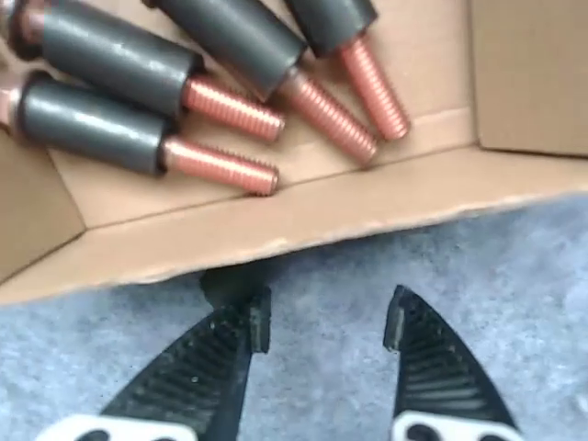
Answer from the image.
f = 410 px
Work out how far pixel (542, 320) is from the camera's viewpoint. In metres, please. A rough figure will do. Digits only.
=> 0.14
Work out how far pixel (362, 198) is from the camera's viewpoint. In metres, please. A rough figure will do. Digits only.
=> 0.10
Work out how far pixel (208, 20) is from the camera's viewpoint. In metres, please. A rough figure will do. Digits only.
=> 0.09
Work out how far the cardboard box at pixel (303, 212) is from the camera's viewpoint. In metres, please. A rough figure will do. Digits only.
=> 0.10
